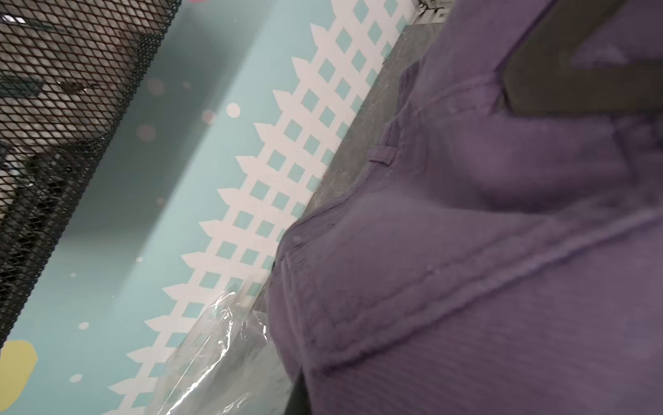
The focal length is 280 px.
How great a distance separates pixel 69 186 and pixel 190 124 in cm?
21.6

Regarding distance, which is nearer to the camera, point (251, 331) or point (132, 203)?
point (132, 203)

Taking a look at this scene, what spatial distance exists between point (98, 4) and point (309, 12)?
0.336 metres

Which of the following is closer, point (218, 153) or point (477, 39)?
point (477, 39)

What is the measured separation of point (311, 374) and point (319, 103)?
503mm

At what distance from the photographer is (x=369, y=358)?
0.220 feet

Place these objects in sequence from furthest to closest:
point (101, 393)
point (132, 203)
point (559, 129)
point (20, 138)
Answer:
point (101, 393) > point (132, 203) > point (20, 138) > point (559, 129)

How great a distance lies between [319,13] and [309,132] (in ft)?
0.612

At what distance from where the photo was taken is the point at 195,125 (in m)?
0.412

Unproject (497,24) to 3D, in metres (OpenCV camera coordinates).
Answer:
(0.044, -0.045, 0.071)

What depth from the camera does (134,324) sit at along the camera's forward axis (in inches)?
18.12

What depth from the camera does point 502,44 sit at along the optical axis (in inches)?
2.80

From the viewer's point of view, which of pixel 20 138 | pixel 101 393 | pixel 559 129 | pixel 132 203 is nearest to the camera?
pixel 559 129

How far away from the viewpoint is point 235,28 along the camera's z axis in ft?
1.310

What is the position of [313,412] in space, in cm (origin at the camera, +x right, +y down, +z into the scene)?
(-0.4, 4.6, 6.6)

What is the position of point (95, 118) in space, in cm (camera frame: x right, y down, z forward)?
(-17.8, -6.3, 21.2)

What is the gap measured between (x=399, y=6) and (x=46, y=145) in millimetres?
598

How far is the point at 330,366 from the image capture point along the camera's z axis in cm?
7.0

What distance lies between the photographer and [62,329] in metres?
0.402

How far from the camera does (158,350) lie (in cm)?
50.1

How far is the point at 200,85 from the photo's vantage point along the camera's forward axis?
1.305 feet

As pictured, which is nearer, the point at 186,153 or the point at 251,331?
the point at 186,153

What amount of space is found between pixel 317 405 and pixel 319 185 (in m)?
0.483
